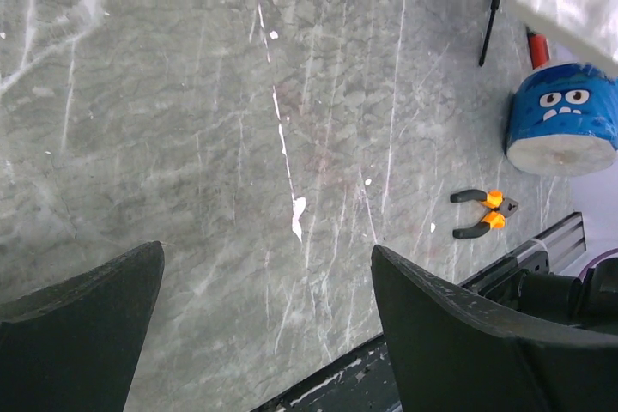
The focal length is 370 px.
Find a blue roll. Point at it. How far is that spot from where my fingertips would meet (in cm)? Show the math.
Where the fingertips would meet: pixel (265, 252), depth ≈ 14.9 cm
Blue roll: pixel (571, 100), depth ≈ 41.4 cm
Ahead = object depth - fingertip depth = 41.4 - 14.9 = 26.5 cm
Right of the fingertips ≈ 33.5 cm
Down from the fingertips ≈ -13.9 cm
Straight-line distance = sqrt(ahead^2 + right^2 + down^2) = sqrt(26.5^2 + 33.5^2 + (-13.9)^2) = 44.9 cm
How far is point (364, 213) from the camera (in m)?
0.321
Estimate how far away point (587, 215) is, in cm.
64.2
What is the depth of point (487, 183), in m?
0.454
